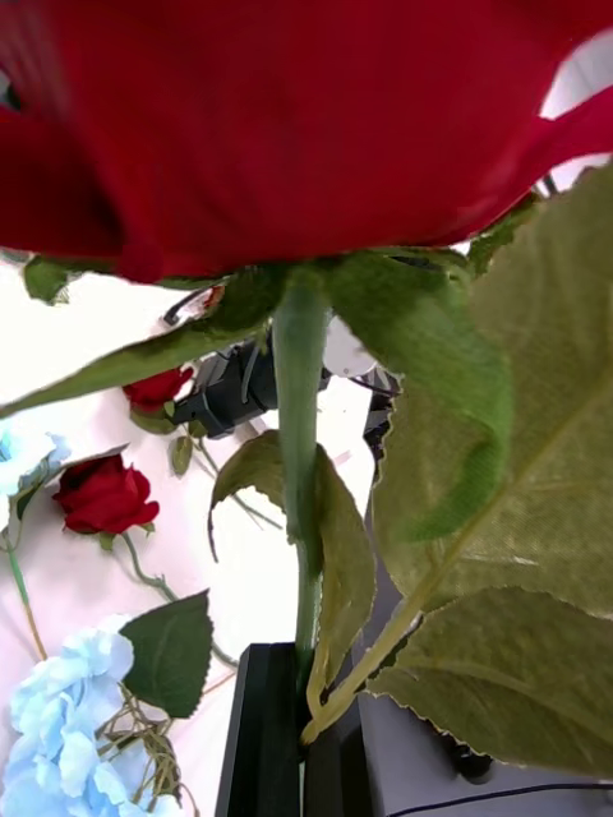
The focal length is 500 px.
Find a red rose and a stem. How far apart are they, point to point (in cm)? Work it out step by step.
Red rose: at (105, 494), depth ≈ 43.7 cm
Stem: at (158, 582), depth ≈ 50.3 cm
Gap across the image ≈ 10.4 cm
Depth gap = 50.3 − 43.7 = 6.6 cm
Total distance = √(gap across the image² + depth gap²) = √(10.4² + 6.6²) = 12.3 cm
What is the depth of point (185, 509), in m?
0.585
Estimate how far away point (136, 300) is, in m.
0.700
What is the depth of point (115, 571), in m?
0.470
